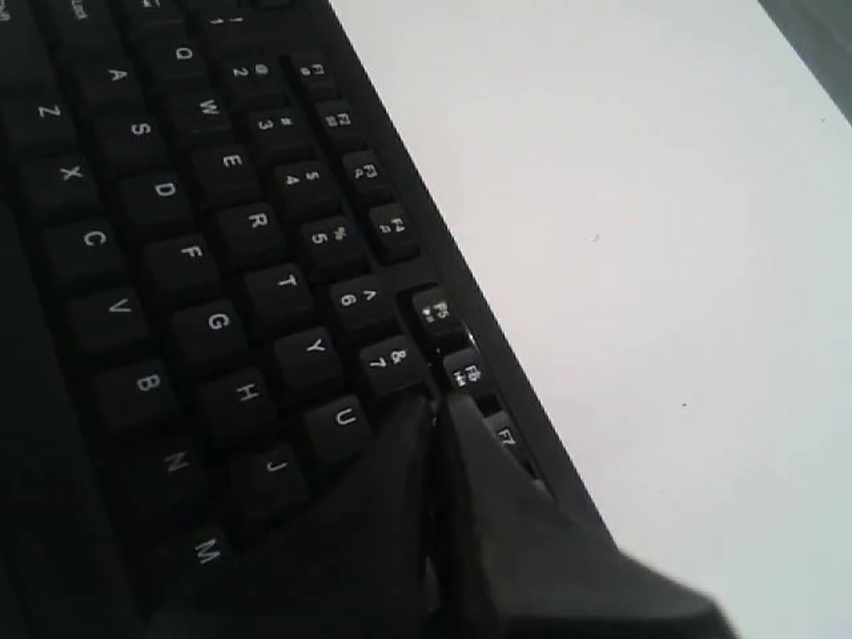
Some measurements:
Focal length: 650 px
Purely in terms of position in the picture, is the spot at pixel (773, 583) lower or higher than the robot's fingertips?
In the picture, the spot at pixel (773, 583) appears lower than the robot's fingertips.
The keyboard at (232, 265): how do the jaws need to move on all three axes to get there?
It needs 0.049 m left, 0.022 m up and 0.057 m forward.
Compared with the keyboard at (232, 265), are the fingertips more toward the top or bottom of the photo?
The fingertips are closer to the bottom edge than the keyboard at (232, 265).
